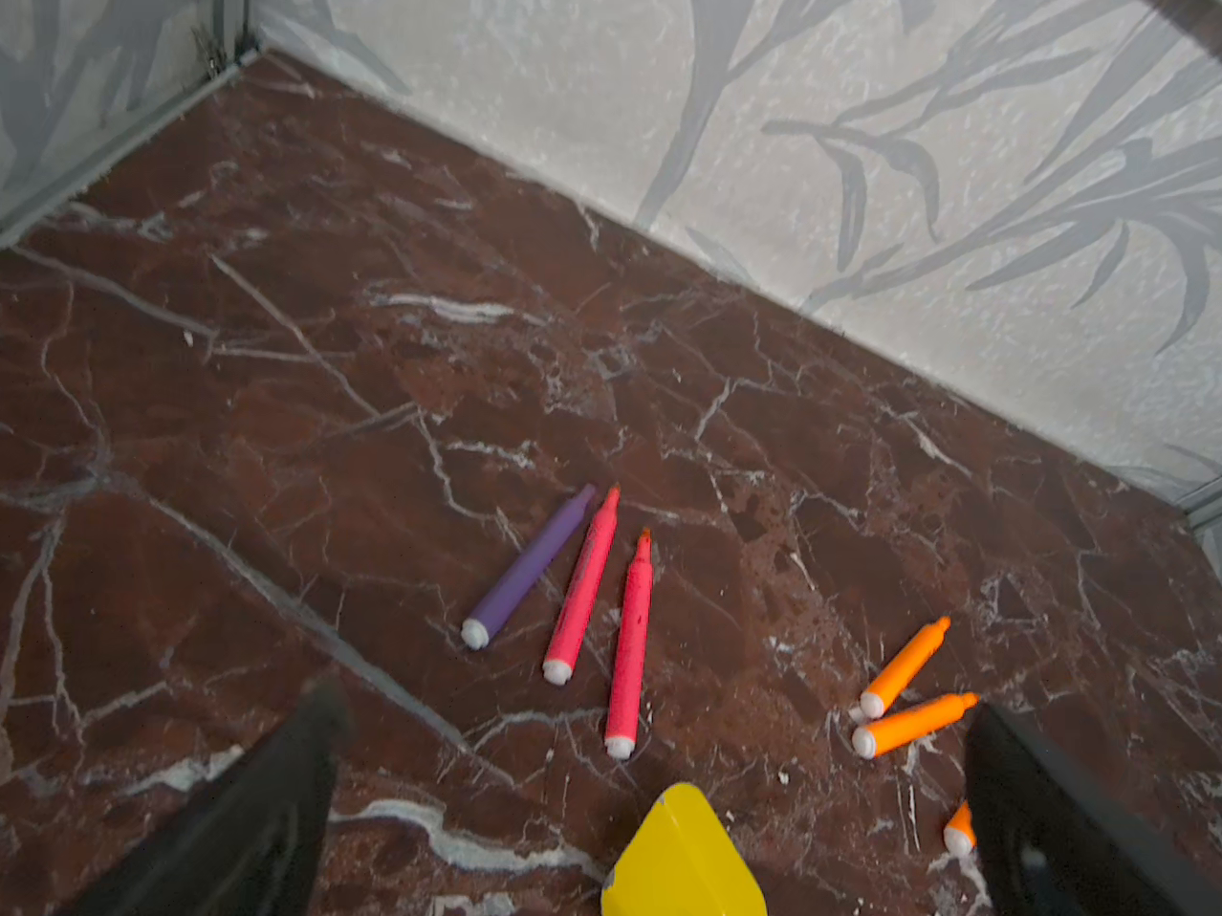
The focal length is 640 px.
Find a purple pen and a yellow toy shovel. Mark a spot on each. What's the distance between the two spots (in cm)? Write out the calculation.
Purple pen: pixel (529, 570), depth ≈ 35.0 cm
Yellow toy shovel: pixel (684, 877), depth ≈ 29.2 cm
Offset in the image plane ≈ 14.0 cm
Depth offset = 35.0 − 29.2 = 5.8 cm
Total distance = √(offset in the image plane² + depth offset²) = √(14.0² + 5.8²) = 15.2 cm
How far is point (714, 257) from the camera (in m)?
0.68
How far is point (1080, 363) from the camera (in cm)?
73.2
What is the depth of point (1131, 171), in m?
0.59
